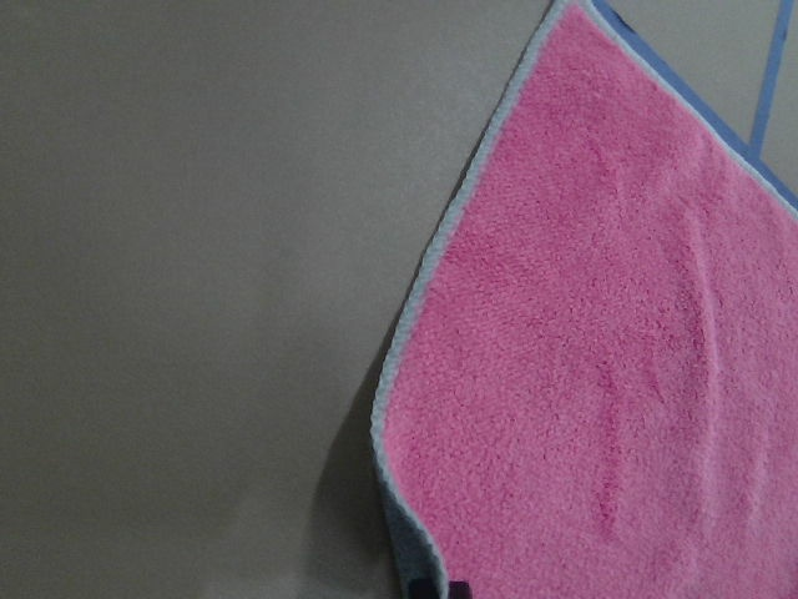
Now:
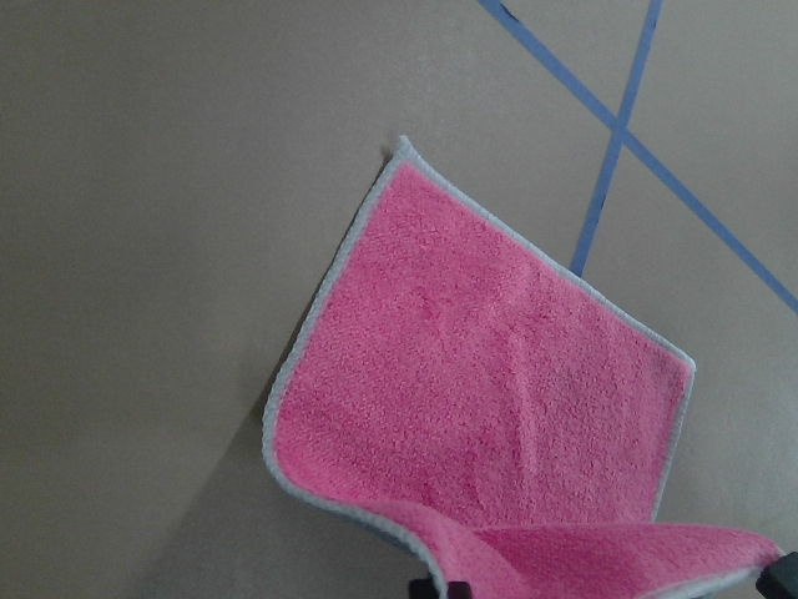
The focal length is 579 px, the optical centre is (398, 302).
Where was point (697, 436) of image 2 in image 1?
out of view
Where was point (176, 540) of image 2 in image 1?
out of view
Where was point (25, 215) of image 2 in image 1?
[21, 293]
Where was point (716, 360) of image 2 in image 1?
out of view
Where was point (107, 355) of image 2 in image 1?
[128, 480]
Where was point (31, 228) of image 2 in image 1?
[29, 312]
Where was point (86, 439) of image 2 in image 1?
out of view
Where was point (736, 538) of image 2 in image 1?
out of view
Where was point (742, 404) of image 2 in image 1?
out of view
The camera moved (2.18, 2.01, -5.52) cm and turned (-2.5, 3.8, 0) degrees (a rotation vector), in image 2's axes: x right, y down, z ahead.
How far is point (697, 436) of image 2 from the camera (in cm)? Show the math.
In image 1: out of view, so can't triangulate
Estimated depth ≈ 36.8 cm
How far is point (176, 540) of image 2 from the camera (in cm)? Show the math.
In image 1: out of view, so can't triangulate
Estimated depth ≈ 20.3 cm
